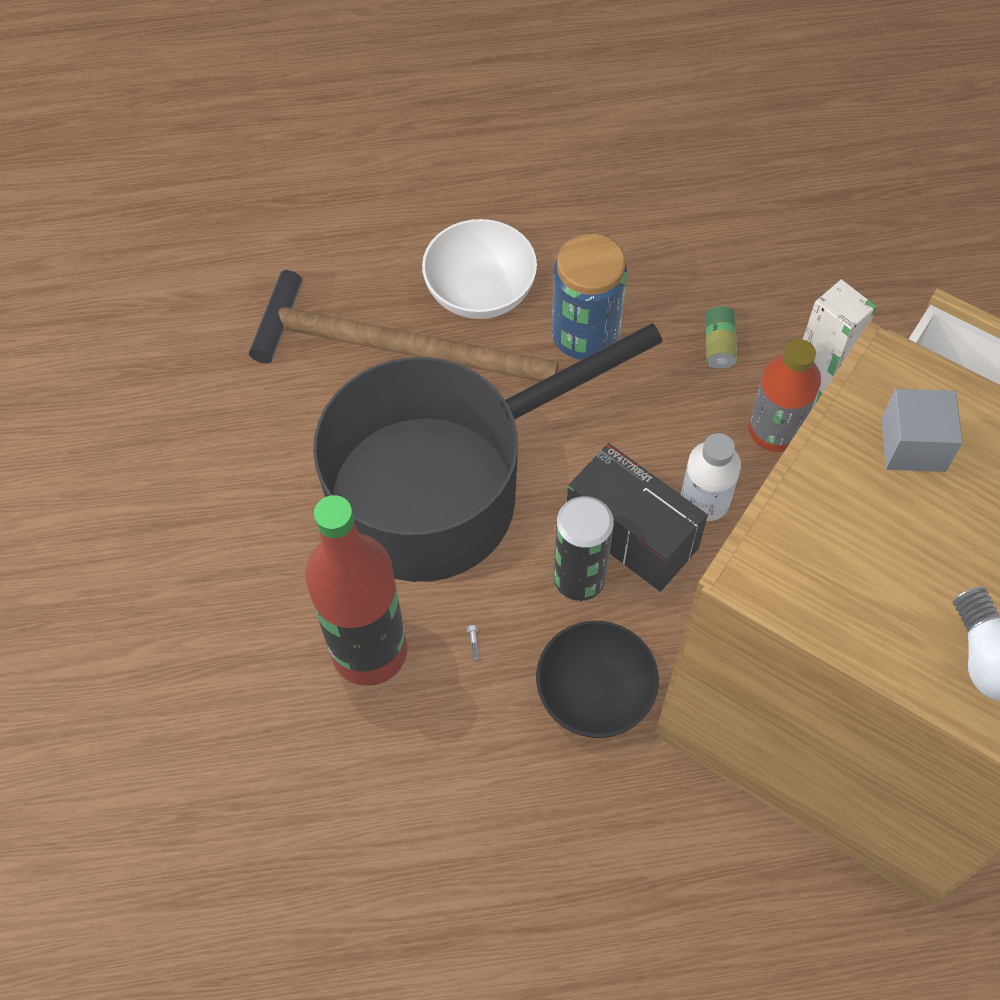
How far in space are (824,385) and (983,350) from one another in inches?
6.20

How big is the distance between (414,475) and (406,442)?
0.136 feet

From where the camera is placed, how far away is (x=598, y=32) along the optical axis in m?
1.740

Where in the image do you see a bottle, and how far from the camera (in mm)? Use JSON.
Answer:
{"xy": [712, 475], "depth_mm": 1344}

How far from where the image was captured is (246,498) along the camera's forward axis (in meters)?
1.437

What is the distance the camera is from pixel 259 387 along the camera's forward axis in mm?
1500

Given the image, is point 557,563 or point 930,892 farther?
point 557,563

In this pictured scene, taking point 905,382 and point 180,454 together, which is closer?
point 905,382

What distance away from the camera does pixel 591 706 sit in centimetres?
132.3

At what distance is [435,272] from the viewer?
1543 mm

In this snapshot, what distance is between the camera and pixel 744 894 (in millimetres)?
1243

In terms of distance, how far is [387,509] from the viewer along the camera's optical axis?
4.673ft

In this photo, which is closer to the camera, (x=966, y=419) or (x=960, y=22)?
(x=966, y=419)

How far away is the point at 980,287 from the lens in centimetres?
155.1

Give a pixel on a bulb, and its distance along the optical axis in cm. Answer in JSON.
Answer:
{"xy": [981, 639], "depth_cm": 94.0}

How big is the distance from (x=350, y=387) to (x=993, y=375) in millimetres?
643

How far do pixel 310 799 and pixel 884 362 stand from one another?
2.147ft

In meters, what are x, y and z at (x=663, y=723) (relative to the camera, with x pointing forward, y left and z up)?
(1.272, -0.152, -0.208)

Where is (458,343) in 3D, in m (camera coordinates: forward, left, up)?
(1.495, 0.045, 0.171)
